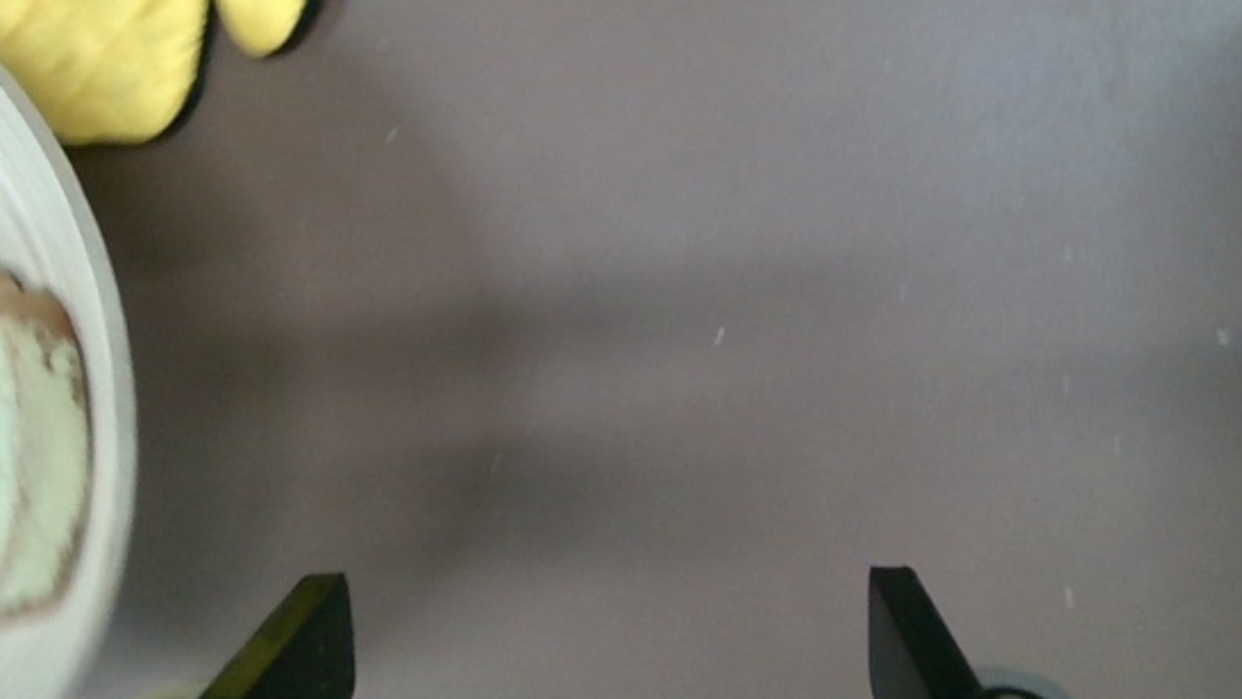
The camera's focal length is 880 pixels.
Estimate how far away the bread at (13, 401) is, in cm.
31.1
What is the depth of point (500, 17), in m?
0.342
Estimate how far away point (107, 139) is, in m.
0.367
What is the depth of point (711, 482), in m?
0.337
